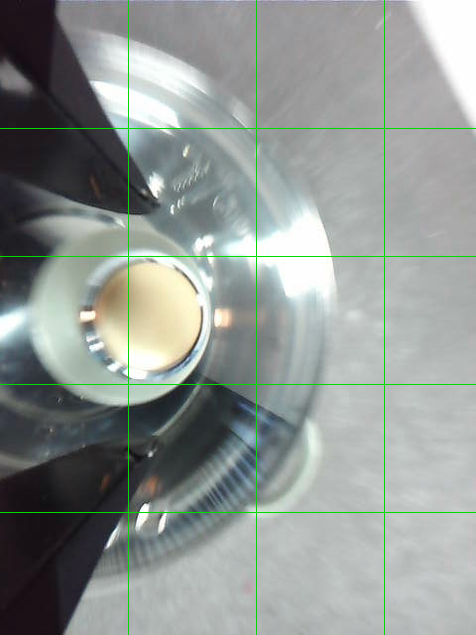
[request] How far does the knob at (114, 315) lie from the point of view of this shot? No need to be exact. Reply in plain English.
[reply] Its depth is about 0.15 metres.
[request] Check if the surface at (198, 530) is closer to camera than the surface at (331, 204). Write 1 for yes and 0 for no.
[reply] 1
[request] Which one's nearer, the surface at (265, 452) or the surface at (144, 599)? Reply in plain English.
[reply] It looks like the surface at (265, 452) is nearer.
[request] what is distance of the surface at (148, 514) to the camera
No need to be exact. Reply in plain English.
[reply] I'd estimate 0.24 metres.
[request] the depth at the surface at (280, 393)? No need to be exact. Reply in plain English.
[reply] The surface at (280, 393) sits about 0.27 metres away.
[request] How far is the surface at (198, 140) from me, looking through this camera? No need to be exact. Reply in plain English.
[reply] The camera is 0.24 metres from the surface at (198, 140).
